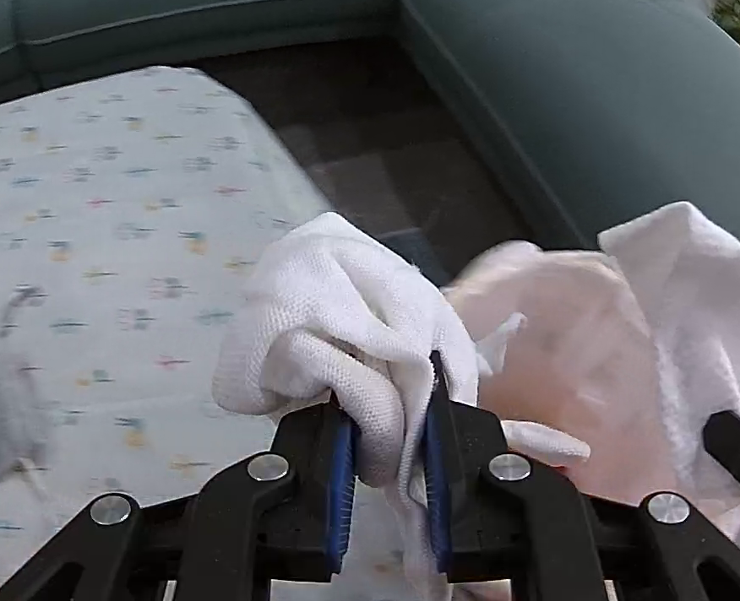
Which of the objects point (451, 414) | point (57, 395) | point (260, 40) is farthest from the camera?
point (260, 40)

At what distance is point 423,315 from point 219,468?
200mm

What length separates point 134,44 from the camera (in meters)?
0.701

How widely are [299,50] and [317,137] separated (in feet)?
0.974

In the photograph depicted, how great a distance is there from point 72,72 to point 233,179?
0.571 meters

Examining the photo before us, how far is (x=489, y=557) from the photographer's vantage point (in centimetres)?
6.9

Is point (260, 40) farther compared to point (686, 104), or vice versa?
point (260, 40)

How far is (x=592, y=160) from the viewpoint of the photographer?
0.578 m

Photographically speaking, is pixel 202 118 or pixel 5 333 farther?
pixel 202 118

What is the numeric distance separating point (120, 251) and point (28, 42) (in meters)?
0.587

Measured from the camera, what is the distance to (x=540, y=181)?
2.112 ft

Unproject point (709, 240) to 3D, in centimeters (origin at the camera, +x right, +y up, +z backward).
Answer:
(11.4, 1.7, -14.8)

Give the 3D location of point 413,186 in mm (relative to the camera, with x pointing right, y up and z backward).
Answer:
(85, 223, -997)

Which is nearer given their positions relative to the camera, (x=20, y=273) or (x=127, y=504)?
(x=127, y=504)

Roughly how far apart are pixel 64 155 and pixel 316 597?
36.0 centimetres

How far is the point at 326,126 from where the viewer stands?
1.039m

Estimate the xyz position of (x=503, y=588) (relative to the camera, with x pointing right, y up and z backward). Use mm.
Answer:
(66, -151, -233)

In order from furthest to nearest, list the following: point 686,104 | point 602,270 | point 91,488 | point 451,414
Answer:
point 686,104, point 602,270, point 91,488, point 451,414

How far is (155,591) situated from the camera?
6.9cm

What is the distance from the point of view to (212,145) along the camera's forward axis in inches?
15.01

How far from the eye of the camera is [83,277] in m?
0.307

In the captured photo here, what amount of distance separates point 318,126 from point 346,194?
19.1cm

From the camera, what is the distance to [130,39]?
2.261 feet
